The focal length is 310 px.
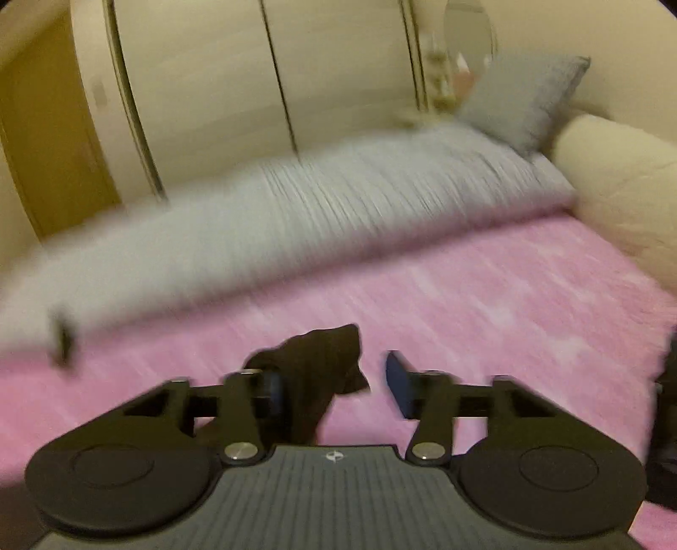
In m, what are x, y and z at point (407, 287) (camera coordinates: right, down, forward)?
(0.123, 0.000, 0.546)

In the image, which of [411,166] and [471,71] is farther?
[471,71]

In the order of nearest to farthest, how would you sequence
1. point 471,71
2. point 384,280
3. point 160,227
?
1. point 384,280
2. point 160,227
3. point 471,71

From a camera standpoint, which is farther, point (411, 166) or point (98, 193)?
point (98, 193)

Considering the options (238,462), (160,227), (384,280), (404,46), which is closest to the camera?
(238,462)

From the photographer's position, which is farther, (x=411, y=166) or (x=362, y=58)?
(x=362, y=58)

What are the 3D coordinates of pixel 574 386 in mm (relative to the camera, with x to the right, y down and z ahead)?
(321, 133, 320)

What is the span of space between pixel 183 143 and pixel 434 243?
169.2 cm

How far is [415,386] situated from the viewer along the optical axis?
100mm

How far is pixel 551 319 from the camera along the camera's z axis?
1.366 ft

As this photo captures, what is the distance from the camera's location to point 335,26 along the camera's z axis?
132.4cm

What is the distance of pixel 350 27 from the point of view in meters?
1.335

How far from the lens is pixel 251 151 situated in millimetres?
1707

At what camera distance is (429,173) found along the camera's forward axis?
2.067 ft

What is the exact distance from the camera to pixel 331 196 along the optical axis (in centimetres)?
62.7

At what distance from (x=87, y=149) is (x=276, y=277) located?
1.982m

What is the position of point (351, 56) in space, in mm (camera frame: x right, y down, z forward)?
(81, -1331, 1436)

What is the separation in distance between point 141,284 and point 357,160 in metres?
0.582

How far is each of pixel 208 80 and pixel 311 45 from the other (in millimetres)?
625

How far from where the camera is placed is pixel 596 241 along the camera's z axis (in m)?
0.525

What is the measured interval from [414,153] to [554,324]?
49.7 cm

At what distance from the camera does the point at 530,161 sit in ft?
1.996

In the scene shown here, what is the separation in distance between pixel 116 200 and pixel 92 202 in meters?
0.209
